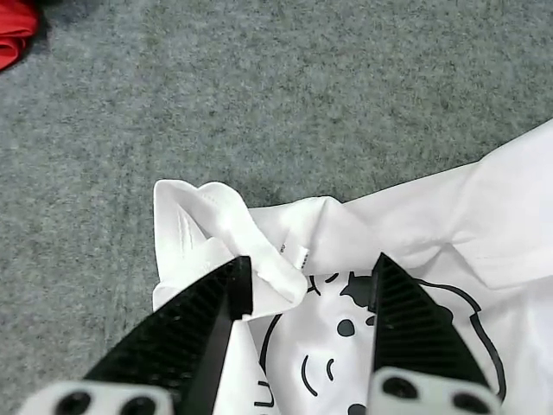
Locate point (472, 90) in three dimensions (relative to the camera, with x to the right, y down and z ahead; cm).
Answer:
(13.4, -7.3, 25.7)

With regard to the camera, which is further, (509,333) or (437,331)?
(509,333)

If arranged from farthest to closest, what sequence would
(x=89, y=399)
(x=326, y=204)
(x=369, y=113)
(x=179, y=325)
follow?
(x=369, y=113) → (x=326, y=204) → (x=179, y=325) → (x=89, y=399)

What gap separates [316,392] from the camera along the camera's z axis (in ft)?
0.672

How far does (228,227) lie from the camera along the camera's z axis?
0.189 m

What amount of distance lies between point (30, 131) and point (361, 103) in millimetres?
214

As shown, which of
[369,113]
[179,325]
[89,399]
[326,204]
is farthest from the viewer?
[369,113]

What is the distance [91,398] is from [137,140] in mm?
198

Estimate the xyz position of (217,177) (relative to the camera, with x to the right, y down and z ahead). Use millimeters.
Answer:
(-30, -16, 244)

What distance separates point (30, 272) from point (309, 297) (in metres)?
0.164

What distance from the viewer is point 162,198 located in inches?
7.45

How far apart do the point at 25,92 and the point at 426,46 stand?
0.268 m

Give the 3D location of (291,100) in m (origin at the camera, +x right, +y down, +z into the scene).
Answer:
(0.017, -0.067, 0.257)

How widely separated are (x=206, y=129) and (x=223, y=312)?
0.537ft

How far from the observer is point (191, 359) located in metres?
0.088

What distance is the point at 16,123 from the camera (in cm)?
25.4

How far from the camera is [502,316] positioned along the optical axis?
0.720 feet

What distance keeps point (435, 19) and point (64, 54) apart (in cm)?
25.3

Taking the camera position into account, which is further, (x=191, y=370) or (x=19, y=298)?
(x=19, y=298)

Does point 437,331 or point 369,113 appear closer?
point 437,331

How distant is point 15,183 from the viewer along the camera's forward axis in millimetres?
245

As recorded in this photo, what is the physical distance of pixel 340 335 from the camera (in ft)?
0.696

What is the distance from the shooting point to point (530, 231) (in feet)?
0.710
